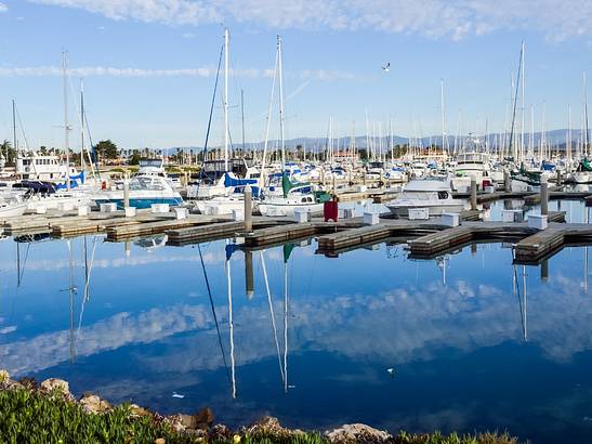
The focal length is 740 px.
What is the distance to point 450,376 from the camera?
11.8m

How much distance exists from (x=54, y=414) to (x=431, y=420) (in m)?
4.87

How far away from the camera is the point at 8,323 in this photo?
633 inches

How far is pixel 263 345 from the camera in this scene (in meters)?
13.7

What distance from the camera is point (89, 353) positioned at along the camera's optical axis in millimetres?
13368

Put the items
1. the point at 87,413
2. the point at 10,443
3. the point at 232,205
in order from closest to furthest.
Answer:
the point at 10,443, the point at 87,413, the point at 232,205

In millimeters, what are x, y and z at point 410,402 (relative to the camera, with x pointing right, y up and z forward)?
(1631, -2567, 10562)

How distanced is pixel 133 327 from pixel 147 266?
8436 mm

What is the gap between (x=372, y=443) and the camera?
7700mm

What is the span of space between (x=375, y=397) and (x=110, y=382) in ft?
13.7

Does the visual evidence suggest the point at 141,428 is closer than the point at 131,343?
Yes

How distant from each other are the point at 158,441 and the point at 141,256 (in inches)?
781

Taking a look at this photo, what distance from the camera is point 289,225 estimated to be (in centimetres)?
3036

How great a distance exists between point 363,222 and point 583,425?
852 inches

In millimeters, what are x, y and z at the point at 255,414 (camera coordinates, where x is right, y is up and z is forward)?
(-549, -2628, 10056)

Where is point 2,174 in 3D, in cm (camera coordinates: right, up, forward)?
(-2653, 426, 6557)

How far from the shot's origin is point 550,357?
12835 mm

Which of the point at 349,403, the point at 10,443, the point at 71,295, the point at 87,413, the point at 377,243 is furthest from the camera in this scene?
the point at 377,243

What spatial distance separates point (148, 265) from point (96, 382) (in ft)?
41.8

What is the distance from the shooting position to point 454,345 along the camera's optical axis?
44.9 feet

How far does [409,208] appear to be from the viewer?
3378cm

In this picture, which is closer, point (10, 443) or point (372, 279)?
point (10, 443)

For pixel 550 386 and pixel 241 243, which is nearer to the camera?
pixel 550 386
